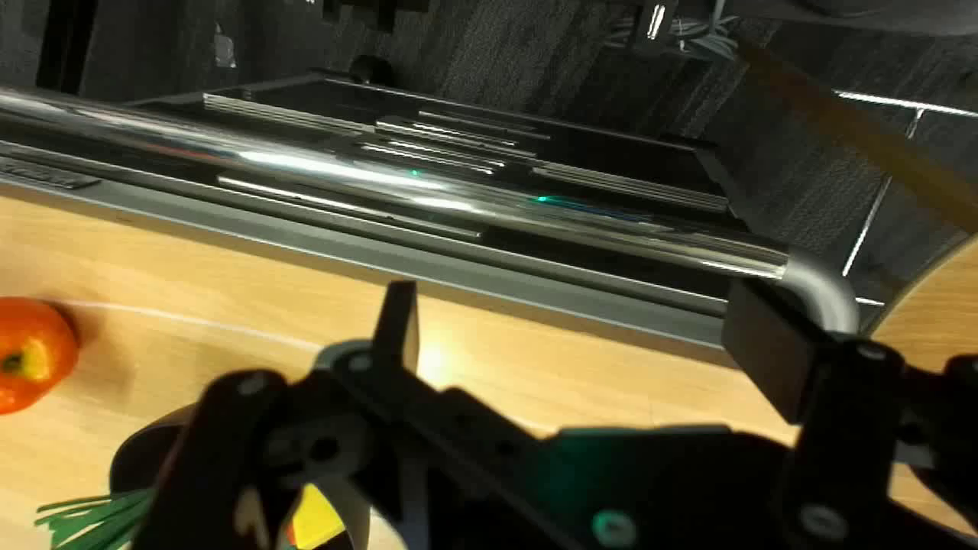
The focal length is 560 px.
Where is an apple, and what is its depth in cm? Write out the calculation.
Location: (34, 358)
Endpoints: (40, 299), (40, 399)
Size in pixels = 399 − 299 = 100 px
True size ≈ 6.5 cm
Depth = focal length × true size ÷ size in pixels = 560 × 6.5 ÷ 100 = 36.4 cm
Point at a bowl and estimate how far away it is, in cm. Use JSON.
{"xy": [142, 455], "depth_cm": 35.9}
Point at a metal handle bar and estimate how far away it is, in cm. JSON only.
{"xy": [458, 195], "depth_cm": 31.9}
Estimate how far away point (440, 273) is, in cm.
34.1
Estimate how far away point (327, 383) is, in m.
0.113
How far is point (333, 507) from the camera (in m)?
0.322
